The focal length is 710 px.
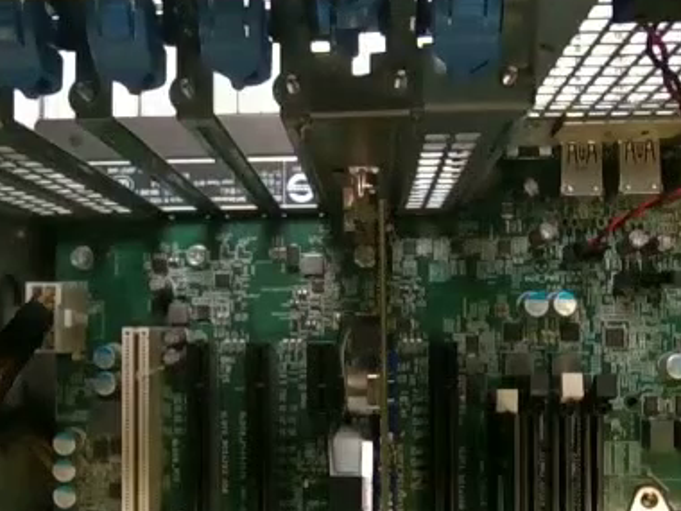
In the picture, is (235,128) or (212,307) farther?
(212,307)

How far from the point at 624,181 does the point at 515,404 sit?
0.078m

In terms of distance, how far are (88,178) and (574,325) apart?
0.525 ft

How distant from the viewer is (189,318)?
24.3 centimetres

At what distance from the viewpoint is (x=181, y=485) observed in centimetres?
23.7

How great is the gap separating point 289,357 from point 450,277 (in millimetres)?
62

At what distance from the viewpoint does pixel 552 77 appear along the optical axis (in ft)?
0.587

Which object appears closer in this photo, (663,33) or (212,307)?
(663,33)

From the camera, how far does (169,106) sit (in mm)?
143

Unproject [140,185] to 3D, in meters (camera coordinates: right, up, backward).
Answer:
(-0.057, 0.020, -0.203)

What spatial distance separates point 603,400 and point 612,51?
0.109 m

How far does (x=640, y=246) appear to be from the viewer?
229 millimetres

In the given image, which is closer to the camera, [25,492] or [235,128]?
[235,128]

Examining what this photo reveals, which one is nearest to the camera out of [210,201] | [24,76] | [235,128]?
[24,76]

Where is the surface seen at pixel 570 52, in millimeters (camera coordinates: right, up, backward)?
(51, 45, -165)

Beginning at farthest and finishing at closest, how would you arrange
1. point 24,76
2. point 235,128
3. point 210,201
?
point 210,201 > point 235,128 > point 24,76

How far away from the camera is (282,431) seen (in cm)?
23.8

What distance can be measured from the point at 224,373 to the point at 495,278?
9.8 cm

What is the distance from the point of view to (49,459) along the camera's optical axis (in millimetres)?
239

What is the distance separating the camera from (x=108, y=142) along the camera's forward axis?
156mm

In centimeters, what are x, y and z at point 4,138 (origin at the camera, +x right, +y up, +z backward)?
(-7.1, 2.5, -14.9)

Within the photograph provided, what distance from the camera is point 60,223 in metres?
0.249
